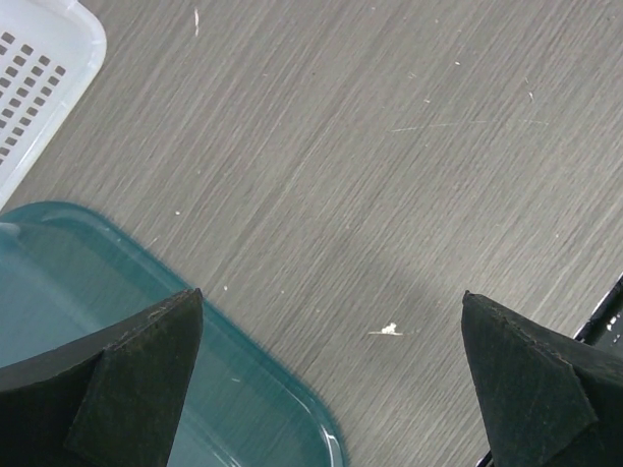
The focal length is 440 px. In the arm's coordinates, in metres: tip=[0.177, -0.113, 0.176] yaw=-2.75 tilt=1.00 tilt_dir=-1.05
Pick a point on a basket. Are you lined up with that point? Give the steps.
Basket: pixel (3, 55)
Spot straight below the gripper: (380, 298)
Error right in the image ≈ -0.275 m
Error up in the image ≈ 0.180 m
Image right, in the arm's axes = (cos(yaw), sin(yaw)) = (cos(-2.75), sin(-2.75)) = (-0.924, -0.382)
Image up, in the arm's axes = (-sin(yaw), cos(yaw)) = (0.382, -0.924)
Move = error right · image right + error up · image up = -0.275 · (-0.924, -0.382) + 0.180 · (0.382, -0.924) = (0.323, -0.061) m
Target = tip + move = (0.177, -0.113) + (0.323, -0.061) = (0.500, -0.174) m
Distance to move = √(0.323² + (-0.061)²) = 0.329 m
Lined up (within 0.02 m)? 0.329 ≥ 0.02, so no
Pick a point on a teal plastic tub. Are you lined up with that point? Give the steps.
Teal plastic tub: pixel (45, 275)
Spot straight below the gripper: (380, 298)
Error right in the image ≈ -0.281 m
Error up in the image ≈ 0.017 m
Image right, in the arm's axes = (cos(yaw), sin(yaw)) = (cos(-2.75), sin(-2.75)) = (-0.924, -0.382)
Image up, in the arm's axes = (-sin(yaw), cos(yaw)) = (0.382, -0.924)
Move = error right · image right + error up · image up = -0.281 · (-0.924, -0.382) + 0.017 · (0.382, -0.924) = (0.266, 0.092) m
Target = tip + move = (0.177, -0.113) + (0.266, 0.092) = (0.443, -0.021) m
Distance to move = √(0.266² + 0.092²) = 0.281 m
Lined up (within 0.02 m)? 0.281 ≥ 0.02, so no
